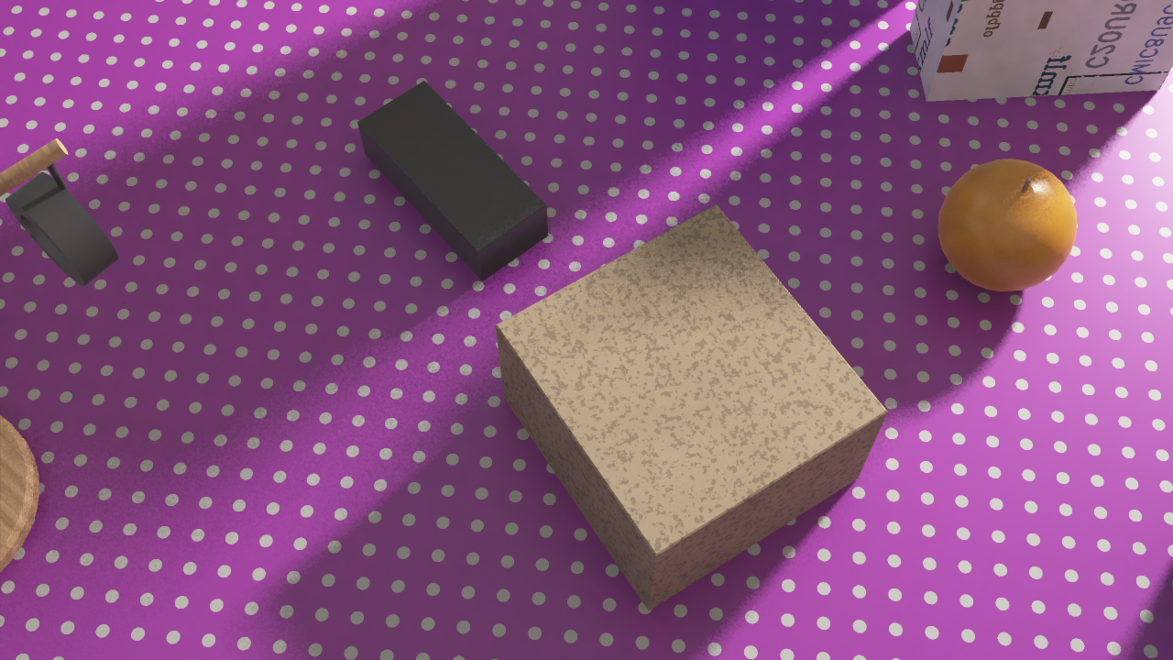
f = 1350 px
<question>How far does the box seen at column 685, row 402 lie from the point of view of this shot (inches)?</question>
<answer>25.9</answer>
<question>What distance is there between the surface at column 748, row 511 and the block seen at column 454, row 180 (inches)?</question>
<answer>10.6</answer>
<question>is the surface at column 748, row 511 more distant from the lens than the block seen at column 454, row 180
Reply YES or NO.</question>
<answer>NO.</answer>
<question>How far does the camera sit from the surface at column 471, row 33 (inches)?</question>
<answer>34.7</answer>
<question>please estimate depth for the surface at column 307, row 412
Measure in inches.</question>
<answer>29.5</answer>
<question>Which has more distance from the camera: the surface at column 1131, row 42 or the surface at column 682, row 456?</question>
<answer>surface at column 1131, row 42</answer>
